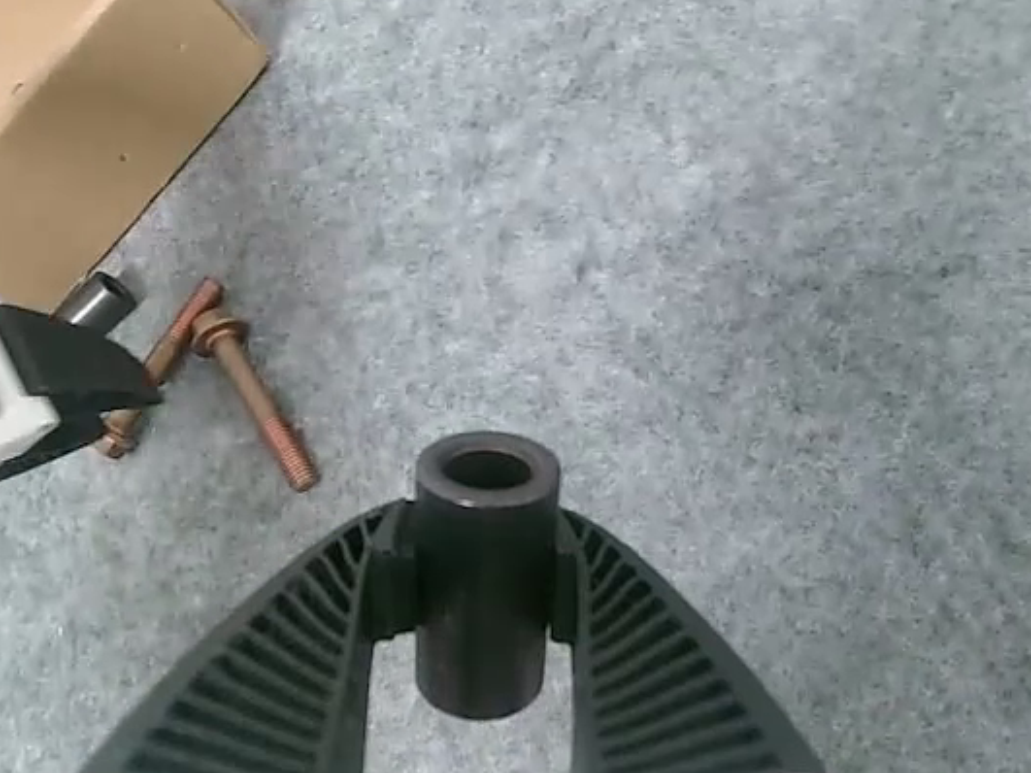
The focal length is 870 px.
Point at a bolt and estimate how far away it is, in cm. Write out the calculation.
Position in the image: (218, 333)
Edges: (204, 314), (317, 474)
Size in the image = √((317 - 204)² + (474 - 314)²) = 196 px
True size ≈ 7.2 cm
Depth = focal length × true size / size in the image = 870 × 7.2 / 196 = 32.0 cm
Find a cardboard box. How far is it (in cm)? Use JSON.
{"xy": [55, 90], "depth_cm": 30.0}
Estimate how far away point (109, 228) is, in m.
0.351
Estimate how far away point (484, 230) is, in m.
0.305
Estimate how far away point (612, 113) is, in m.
0.301
